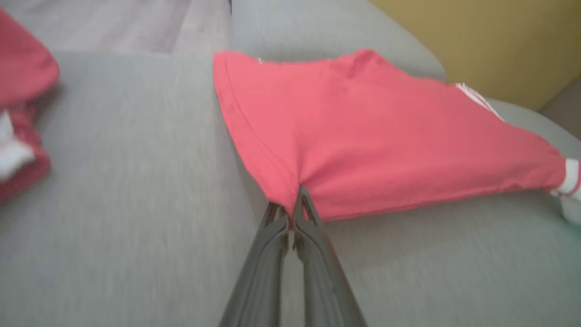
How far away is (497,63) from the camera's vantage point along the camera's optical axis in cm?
52.8

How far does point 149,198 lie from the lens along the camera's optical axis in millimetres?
146

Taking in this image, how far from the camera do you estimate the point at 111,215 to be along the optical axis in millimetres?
134

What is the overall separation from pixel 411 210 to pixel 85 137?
271mm

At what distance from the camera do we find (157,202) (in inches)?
5.73

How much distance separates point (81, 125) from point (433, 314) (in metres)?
0.297

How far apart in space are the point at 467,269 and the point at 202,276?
0.605 ft

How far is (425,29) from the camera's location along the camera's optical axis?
2.331 feet

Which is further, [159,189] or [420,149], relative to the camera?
[420,149]

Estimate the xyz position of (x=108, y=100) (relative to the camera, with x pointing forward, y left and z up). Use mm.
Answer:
(206, 173, 70)

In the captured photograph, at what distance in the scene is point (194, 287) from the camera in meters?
0.118

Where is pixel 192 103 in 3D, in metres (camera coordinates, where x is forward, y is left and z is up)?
(0.226, 0.100, 0.071)

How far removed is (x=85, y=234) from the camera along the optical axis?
124 mm

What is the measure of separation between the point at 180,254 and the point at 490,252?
0.757ft

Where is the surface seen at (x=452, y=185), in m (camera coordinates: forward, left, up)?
(0.183, -0.136, -0.010)

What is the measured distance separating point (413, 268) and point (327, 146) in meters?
0.105

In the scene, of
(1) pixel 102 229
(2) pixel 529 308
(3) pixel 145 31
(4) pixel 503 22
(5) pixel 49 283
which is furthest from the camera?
(3) pixel 145 31

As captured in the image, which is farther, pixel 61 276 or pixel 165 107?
pixel 165 107

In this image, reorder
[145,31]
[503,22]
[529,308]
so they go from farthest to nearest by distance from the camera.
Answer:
[145,31] → [503,22] → [529,308]

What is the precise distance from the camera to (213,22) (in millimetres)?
1415

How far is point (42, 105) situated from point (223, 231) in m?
0.209

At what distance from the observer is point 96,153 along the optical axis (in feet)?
0.534

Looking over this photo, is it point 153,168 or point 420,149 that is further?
point 420,149
